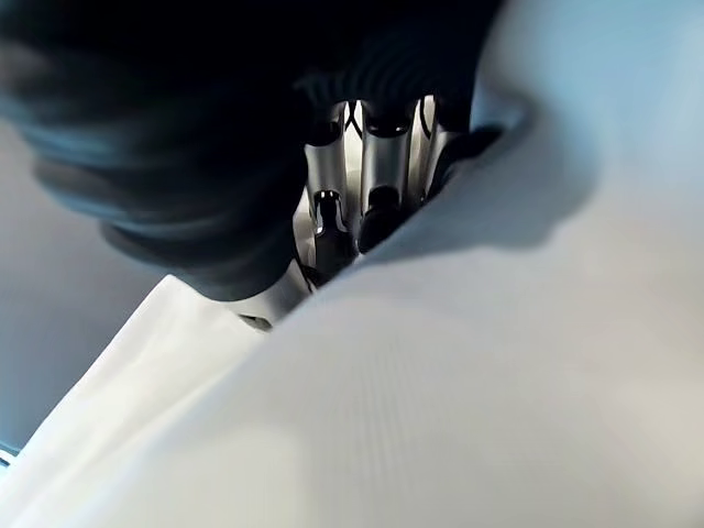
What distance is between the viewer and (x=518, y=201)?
68 millimetres

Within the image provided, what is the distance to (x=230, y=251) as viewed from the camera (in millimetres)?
61

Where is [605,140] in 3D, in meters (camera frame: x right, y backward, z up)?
(0.051, -0.065, 0.026)

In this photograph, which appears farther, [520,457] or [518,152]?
[518,152]

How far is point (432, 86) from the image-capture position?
0.057 meters

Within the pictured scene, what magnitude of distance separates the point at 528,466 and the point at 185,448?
5.4 centimetres

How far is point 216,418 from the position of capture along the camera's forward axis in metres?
0.062

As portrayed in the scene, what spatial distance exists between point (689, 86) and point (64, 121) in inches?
3.31

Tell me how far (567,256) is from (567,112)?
1.23 inches

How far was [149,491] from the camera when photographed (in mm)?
60

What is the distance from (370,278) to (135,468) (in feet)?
0.180

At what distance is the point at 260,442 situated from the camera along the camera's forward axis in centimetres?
5.6

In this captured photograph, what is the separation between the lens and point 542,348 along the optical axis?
2.05 inches

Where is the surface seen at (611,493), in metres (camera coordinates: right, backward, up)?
(0.034, -0.043, -0.026)

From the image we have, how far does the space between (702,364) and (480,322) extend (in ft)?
0.124

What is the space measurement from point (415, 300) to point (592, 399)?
0.028 m

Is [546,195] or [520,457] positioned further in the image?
[546,195]

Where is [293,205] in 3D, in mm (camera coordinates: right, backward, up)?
(-8, -64, 14)

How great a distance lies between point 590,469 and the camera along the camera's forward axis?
0.044 m

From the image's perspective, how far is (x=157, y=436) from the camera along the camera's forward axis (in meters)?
0.078

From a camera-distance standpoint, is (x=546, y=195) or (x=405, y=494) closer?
(x=405, y=494)
